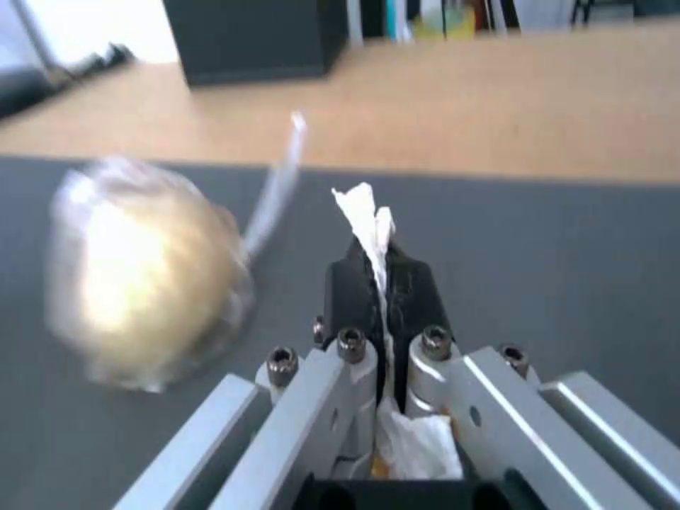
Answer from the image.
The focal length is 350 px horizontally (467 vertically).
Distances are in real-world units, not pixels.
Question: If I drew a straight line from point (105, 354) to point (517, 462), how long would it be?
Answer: It's about 163 millimeters.

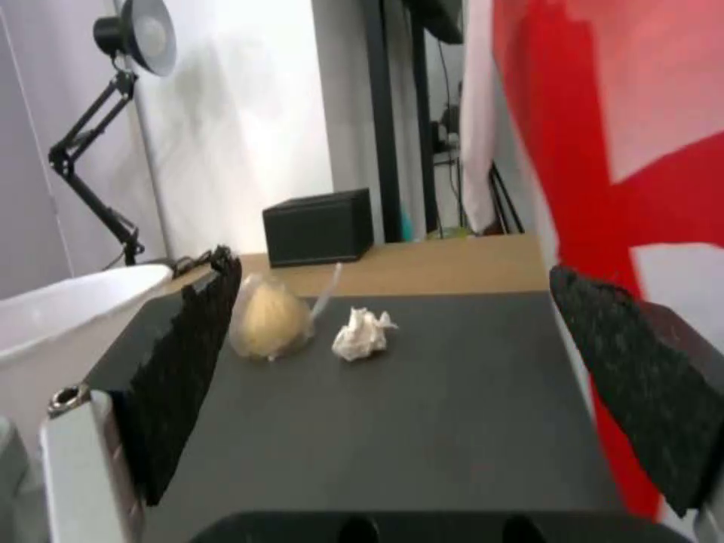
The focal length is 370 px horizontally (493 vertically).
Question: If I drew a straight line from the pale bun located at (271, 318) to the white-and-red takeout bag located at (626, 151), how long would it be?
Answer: It's about 361 millimeters.

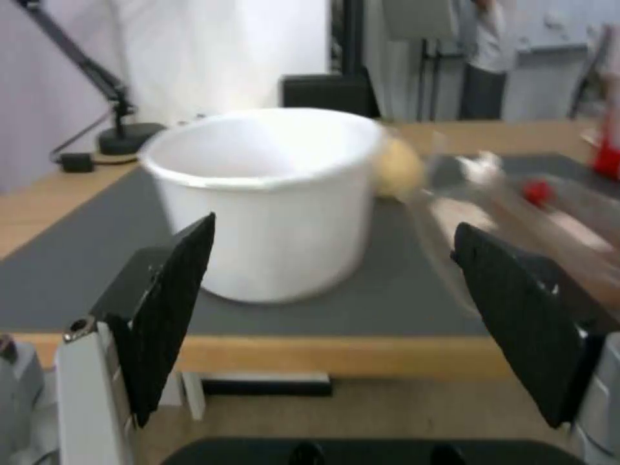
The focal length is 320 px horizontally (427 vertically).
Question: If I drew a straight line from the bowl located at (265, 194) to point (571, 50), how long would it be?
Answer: It's about 3640 millimeters.

